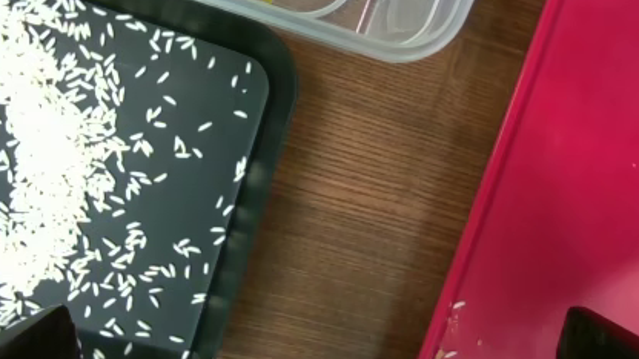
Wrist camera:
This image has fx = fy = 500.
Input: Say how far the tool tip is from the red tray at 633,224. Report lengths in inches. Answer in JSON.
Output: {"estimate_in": 9.3}
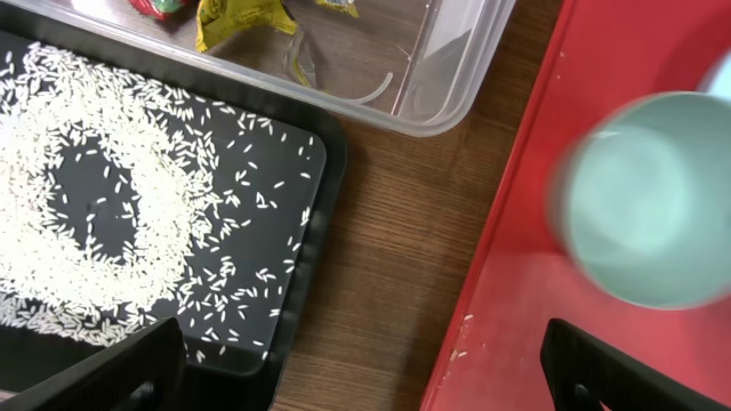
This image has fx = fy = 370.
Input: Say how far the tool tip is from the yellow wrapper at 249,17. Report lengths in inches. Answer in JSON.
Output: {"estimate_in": 6.9}
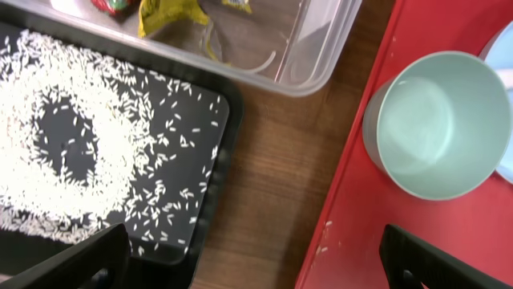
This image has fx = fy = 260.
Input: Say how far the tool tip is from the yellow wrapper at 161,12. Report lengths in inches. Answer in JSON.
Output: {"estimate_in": 6.5}
